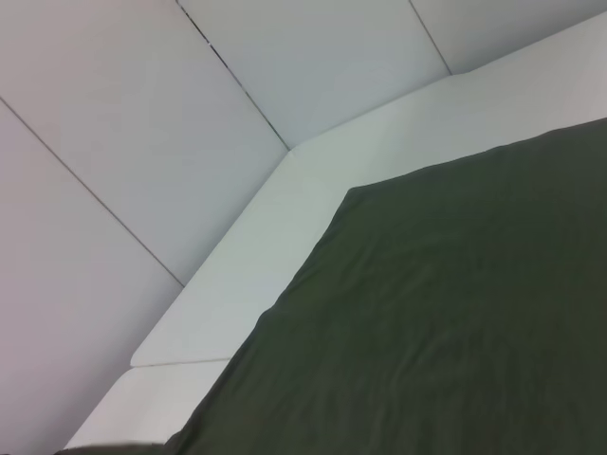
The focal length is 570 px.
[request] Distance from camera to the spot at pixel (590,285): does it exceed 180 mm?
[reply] yep
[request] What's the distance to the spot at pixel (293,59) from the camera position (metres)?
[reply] 1.054 m
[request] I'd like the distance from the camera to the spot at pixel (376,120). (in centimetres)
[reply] 102.0 cm
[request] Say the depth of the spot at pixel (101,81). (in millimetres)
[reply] 963 mm
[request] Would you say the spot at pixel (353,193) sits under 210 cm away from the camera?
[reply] yep
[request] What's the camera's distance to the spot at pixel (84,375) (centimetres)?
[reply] 88.4 cm
